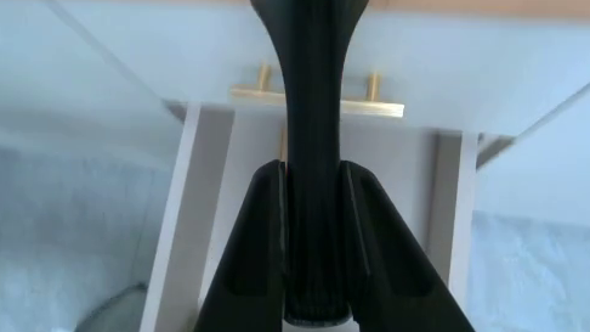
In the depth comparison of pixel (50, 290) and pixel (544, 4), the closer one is pixel (544, 4).
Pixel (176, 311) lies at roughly 50.7 cm from the camera.
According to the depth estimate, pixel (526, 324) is 88.7 cm from the camera.
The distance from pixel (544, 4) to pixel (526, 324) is 86.8 cm.
